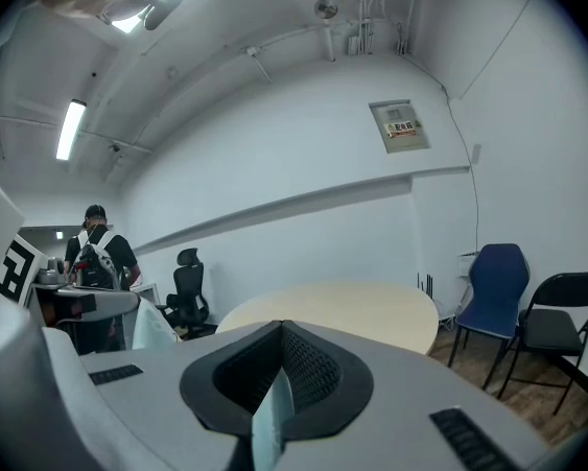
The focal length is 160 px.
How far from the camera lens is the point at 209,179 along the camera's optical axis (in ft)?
5.270

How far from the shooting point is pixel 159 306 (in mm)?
1230

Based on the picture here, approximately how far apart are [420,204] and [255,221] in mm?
1589

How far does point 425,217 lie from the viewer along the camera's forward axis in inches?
45.03

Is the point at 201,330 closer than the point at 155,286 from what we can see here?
Yes

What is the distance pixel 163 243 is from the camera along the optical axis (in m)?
2.102

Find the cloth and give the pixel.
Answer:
[265, 429]

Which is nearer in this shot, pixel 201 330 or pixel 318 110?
pixel 318 110

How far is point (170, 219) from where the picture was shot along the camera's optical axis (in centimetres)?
181.9

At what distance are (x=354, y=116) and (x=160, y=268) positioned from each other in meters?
3.422

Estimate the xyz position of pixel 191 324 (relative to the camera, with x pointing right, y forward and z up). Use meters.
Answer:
(-1.097, 1.358, -0.953)

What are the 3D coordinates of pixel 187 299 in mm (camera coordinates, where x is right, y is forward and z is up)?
(-1146, 1414, -683)

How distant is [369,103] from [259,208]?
1.489m

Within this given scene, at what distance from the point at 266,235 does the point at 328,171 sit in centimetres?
85.9

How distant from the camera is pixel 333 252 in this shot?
1.437 meters

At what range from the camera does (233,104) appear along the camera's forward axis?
4.902 ft

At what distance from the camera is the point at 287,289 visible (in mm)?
1051

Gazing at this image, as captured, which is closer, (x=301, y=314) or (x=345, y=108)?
(x=301, y=314)

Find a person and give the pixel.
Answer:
(120,250)
